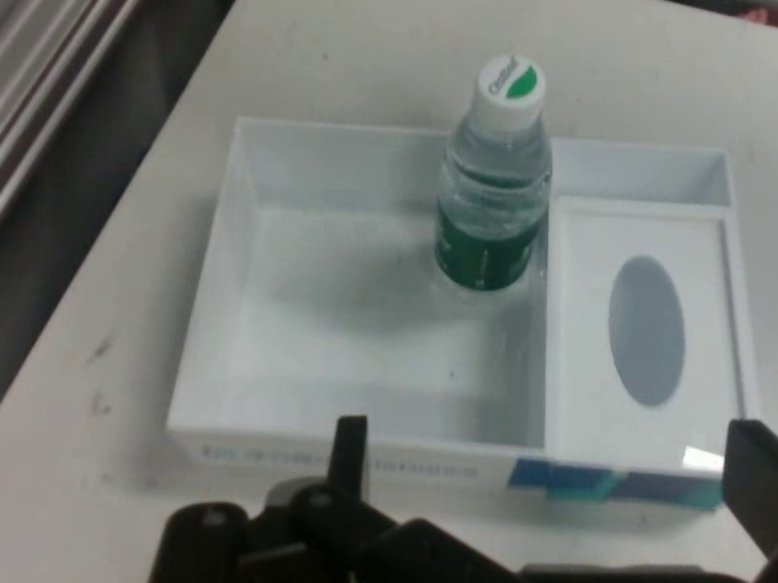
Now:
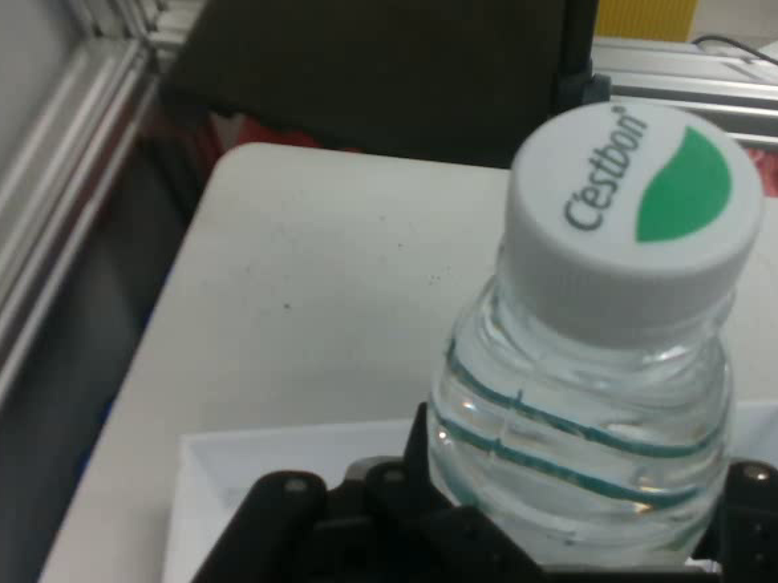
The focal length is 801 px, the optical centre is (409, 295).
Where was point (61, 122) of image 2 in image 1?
out of view
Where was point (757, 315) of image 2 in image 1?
[718, 106]
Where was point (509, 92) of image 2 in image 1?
out of view
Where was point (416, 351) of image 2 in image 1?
[424, 97]
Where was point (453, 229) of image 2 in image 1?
[471, 3]
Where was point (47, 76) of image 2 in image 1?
out of view
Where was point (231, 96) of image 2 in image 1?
out of view
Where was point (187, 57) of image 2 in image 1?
out of view
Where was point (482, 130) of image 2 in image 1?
out of view
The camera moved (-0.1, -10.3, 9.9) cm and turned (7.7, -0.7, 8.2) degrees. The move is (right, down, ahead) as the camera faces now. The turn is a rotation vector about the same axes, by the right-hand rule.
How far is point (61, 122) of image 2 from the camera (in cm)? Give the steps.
In image 1: out of view, so can't triangulate
Depth by eye ≈ 65.6 cm
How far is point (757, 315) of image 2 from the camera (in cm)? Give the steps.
In image 1: (718, 106)
Lens distortion: small
Corrected for the turn = (718, 106) rotated by (-7.7, 0.7, -8.2) degrees = (699, 174)
Shift in y = 174 - 315 = -141 px
Pixels from centre = 174 - 295 = -121 px
Depth = (focal length · move down - pixels from centre · move ahead) / shift = (801 · (-10.3) - (-121) · 9.9) / (-141) = (-8250.3 - (-1197.9)) / (-141) = -7052.4 / (-141) = 50.0 cm
